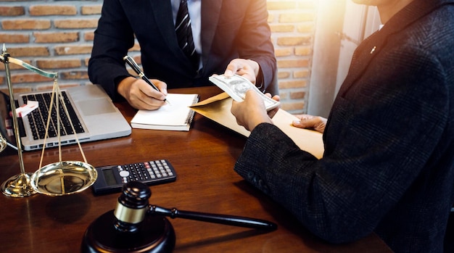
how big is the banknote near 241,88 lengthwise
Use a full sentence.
The actual length of the banknote near 241,88 is close to 0.5 ft.

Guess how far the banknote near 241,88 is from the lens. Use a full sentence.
The estimated depth of the banknote near 241,88 from the camera is 4.4 ft.

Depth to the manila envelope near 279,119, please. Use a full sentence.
The distance from the camera to the manila envelope near 279,119 is 4.5 ft.

